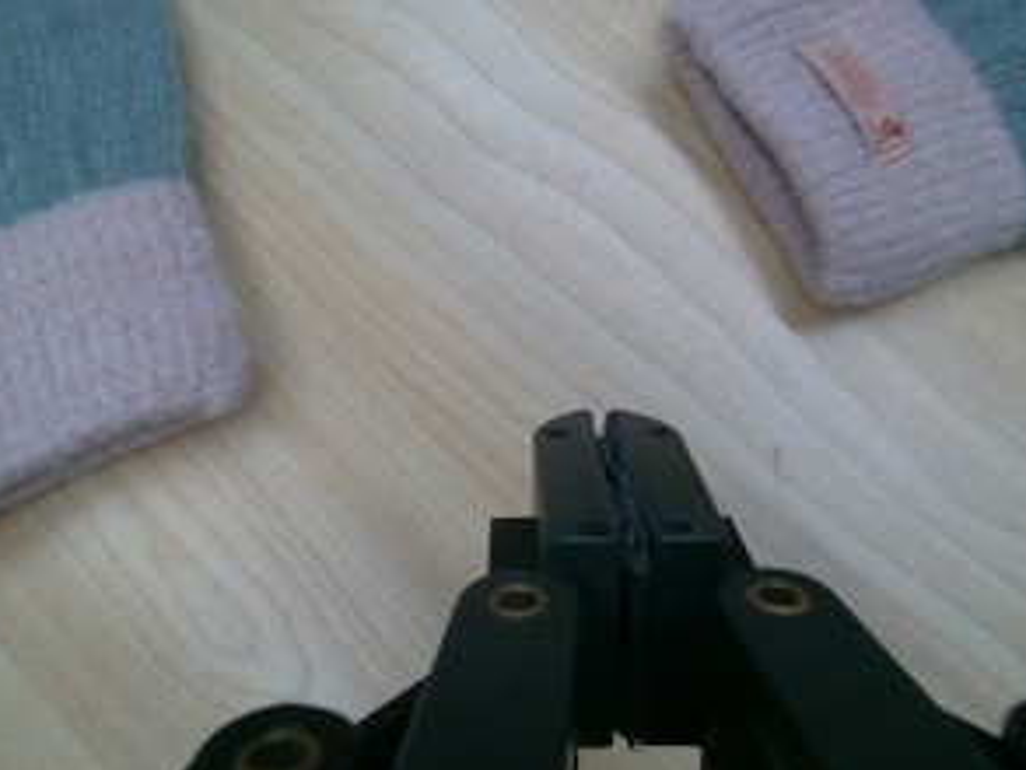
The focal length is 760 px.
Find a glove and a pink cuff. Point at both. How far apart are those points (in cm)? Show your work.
Glove: at (19, 334), depth: about 14.6 cm
Pink cuff: at (884, 218), depth: about 15.6 cm
Difference across the image: about 17.4 cm
Depth difference = 15.6 - 14.6 = 1.0 cm
Distance = sqrt(difference across the image^2 + depth difference^2) = sqrt(17.4^2 + 1.0^2) = 17.4 cm
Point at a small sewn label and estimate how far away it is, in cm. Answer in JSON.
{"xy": [828, 54], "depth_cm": 16.2}
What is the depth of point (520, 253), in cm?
17.0
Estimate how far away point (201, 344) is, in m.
0.149
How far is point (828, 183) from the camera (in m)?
0.155
